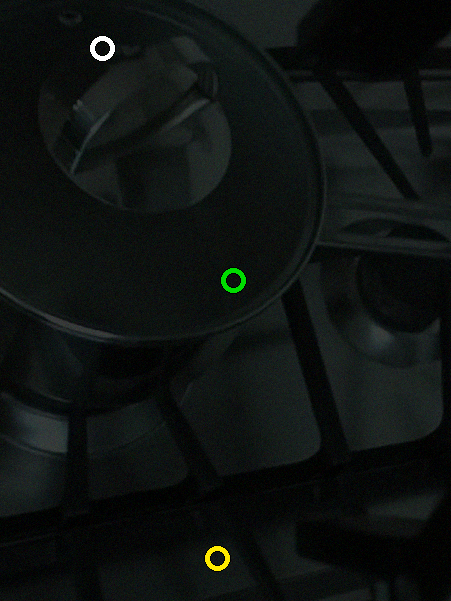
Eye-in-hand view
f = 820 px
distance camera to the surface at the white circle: 365 mm
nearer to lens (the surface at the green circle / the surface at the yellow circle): The surface at the green circle
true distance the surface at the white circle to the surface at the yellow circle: 275 mm
